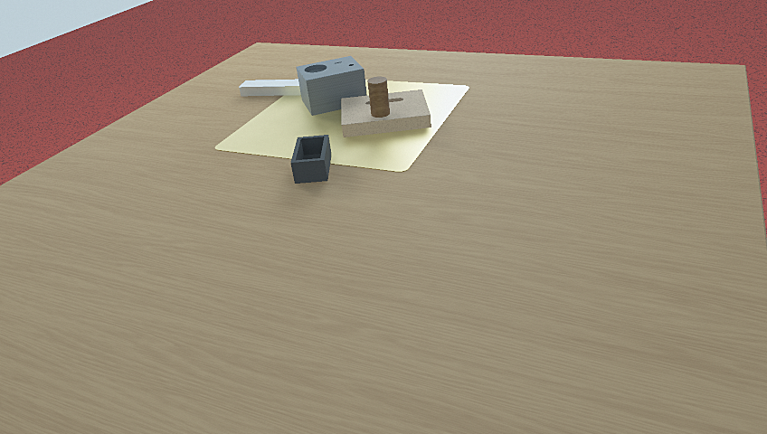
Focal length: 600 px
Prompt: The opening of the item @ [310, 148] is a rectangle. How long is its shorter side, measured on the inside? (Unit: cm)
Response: 3.3 cm

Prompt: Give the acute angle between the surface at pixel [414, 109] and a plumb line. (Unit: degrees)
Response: 90°

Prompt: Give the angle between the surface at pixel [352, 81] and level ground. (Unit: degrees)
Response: 90°

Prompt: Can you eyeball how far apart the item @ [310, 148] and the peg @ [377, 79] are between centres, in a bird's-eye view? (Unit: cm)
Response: 15.4 cm

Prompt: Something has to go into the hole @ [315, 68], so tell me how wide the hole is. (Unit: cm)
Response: 3.8 cm

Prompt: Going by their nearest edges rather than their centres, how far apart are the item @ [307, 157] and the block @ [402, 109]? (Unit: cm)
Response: 5.6 cm

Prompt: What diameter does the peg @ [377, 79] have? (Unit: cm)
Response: 2.9 cm

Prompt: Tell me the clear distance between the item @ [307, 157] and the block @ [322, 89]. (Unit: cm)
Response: 14.8 cm

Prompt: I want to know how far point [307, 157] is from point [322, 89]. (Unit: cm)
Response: 17.5 cm

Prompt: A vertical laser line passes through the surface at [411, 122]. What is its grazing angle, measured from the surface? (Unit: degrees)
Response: 0°

